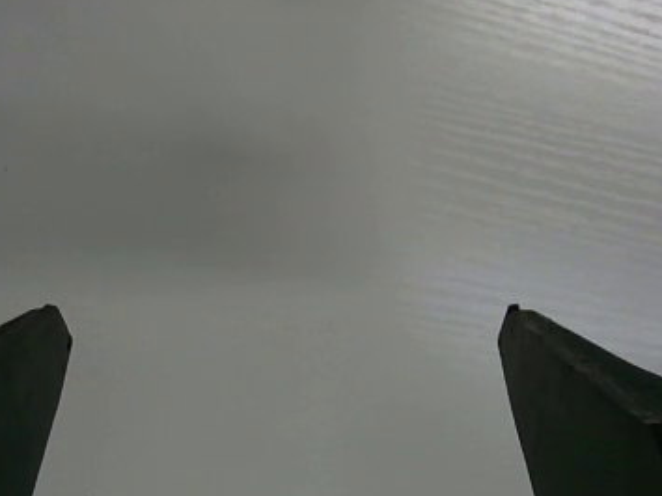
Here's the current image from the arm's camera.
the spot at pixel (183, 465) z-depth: 11.1 inches
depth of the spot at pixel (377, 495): 11.4 inches
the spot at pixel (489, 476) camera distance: 11.3 inches
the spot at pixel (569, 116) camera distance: 9.1 inches
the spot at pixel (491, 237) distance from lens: 9.7 inches
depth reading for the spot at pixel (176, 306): 10.1 inches
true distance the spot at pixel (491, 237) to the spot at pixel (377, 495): 4.5 inches
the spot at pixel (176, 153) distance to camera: 9.2 inches
